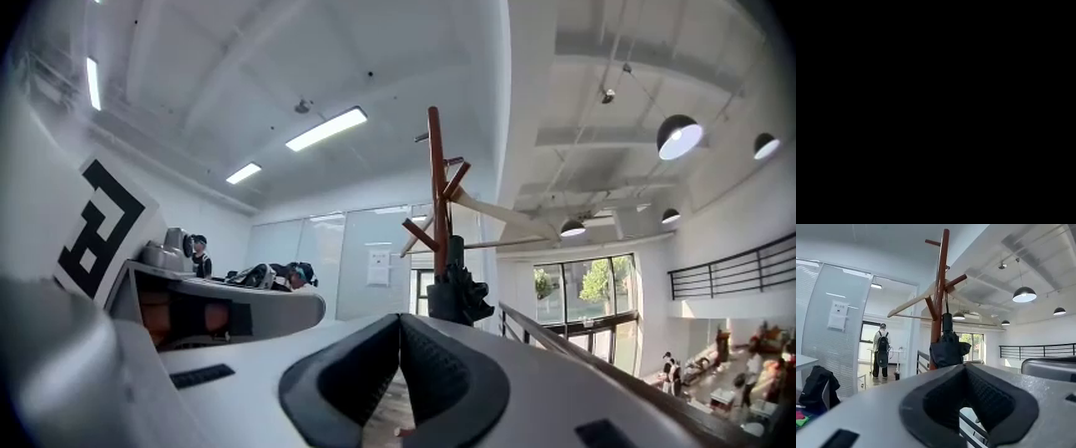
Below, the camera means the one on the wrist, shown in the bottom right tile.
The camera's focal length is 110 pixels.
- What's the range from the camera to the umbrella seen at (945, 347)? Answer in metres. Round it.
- About 0.3m
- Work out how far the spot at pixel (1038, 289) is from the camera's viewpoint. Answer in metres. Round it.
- About 3.4m
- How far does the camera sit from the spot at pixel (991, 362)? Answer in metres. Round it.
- About 6.3m
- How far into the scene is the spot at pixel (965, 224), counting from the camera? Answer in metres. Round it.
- About 1.1m
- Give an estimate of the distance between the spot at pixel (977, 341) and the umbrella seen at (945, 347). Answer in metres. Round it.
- About 6.4m
